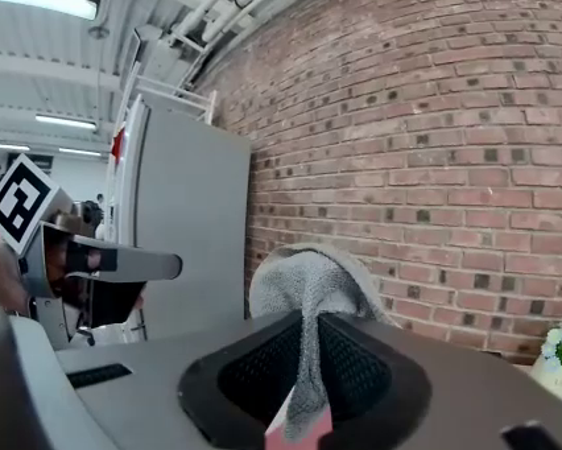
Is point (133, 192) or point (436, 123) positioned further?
point (133, 192)

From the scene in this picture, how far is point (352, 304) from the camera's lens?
103 millimetres

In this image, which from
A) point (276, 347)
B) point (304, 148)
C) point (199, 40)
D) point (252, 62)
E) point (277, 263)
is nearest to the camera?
point (276, 347)

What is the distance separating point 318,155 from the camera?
749 mm

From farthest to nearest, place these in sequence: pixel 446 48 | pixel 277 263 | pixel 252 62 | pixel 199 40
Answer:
1. pixel 199 40
2. pixel 252 62
3. pixel 446 48
4. pixel 277 263

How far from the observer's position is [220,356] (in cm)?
6.2

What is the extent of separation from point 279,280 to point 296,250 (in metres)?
0.021

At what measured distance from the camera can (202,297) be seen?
2.758 ft

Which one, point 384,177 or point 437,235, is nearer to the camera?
point 437,235

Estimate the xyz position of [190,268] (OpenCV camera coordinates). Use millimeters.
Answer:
(-373, 179, 798)

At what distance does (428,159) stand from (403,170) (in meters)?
0.085

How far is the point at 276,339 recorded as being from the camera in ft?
0.276

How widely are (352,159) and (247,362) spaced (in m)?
0.697

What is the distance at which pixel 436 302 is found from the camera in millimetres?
458

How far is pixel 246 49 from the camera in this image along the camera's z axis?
118.1 centimetres

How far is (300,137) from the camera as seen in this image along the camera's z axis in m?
0.816

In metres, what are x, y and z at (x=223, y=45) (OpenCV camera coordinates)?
(-0.590, -1.610, 1.421)

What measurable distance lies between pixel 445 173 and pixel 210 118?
1.425 metres

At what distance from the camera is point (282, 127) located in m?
0.891

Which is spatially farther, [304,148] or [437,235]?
[304,148]

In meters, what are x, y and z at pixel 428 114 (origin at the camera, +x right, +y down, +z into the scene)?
(0.441, -0.341, 0.451)

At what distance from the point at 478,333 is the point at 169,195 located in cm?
110.8

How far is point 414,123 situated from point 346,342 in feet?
2.190
